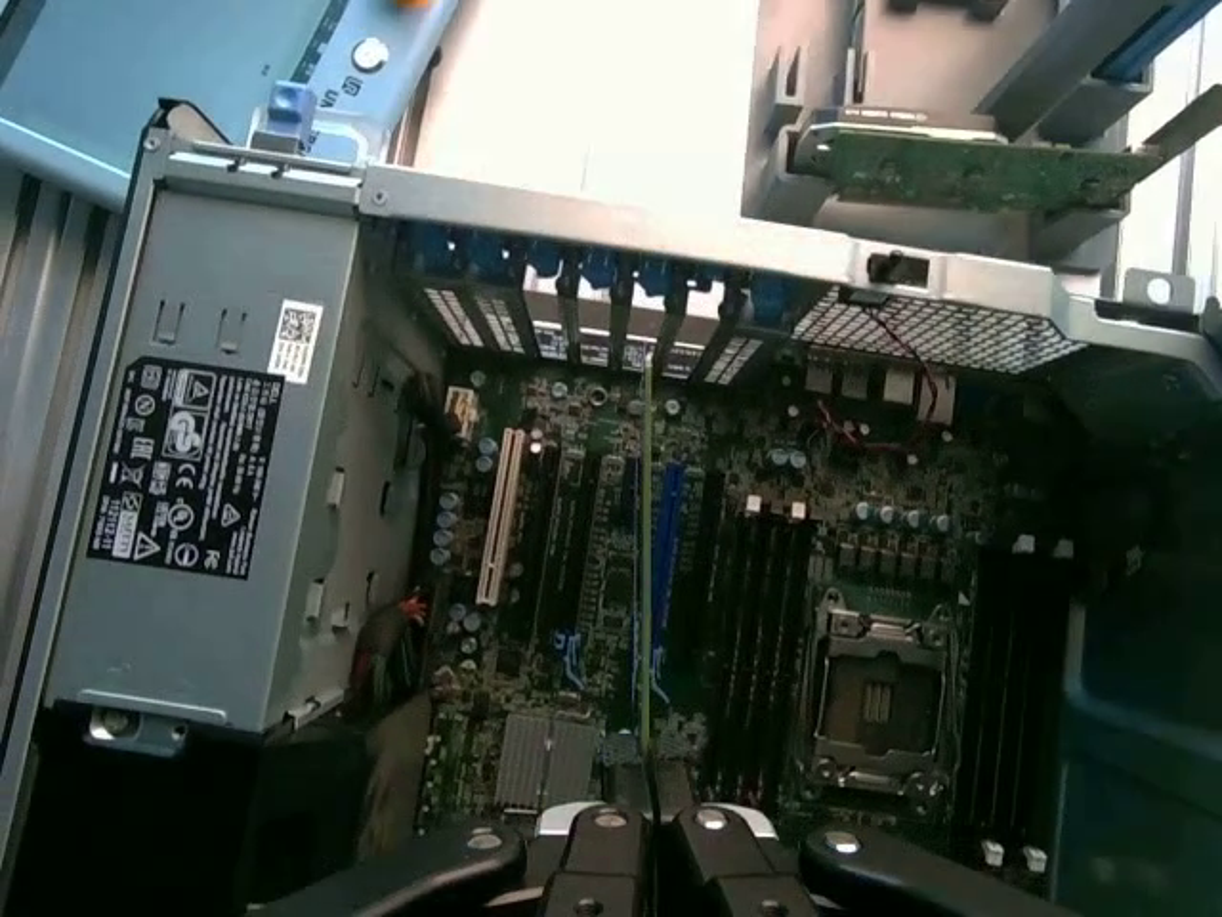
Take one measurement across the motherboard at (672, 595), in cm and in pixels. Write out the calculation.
True size ~ 27.1 cm
Edges: (428, 592), (974, 600)
Size in pixels = sqrt((974 - 428)**2 + (600 - 592)**2) = 546 px
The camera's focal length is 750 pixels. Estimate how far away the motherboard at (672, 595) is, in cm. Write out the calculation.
Depth = focal length * true size / size in pixels = 750 * 27.1 / 546 = 37.2 cm
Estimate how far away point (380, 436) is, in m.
0.30
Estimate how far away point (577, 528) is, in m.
0.38
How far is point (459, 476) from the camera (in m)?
0.38
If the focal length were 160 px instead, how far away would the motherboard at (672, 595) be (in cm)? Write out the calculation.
Depth = focal length * true size / size in pixels = 160 * 27.1 / 546 = 7.9 cm
